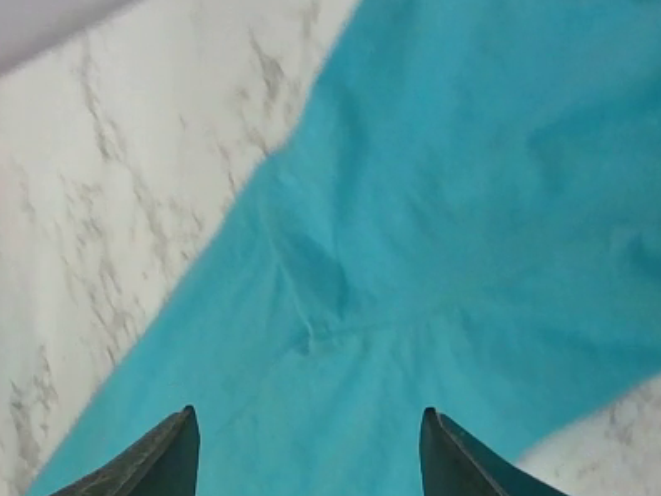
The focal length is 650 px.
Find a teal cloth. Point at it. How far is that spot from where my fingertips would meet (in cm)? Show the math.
Where the fingertips would meet: at (307, 427), depth ≈ 14.9 cm
Teal cloth: at (570, 151), depth ≈ 24.0 cm
Ahead = object depth − fingertip depth = 24.0 − 14.9 = 9.1 cm
Right of the fingertips ≈ 9.6 cm
Down from the fingertips ≈ -8.9 cm
Straight-line distance = √(ahead² + right² + down²) = √(9.1² + 9.6² + (-8.9)²) = 15.9 cm
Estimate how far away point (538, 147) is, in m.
0.25
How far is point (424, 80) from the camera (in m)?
0.28
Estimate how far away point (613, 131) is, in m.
0.23
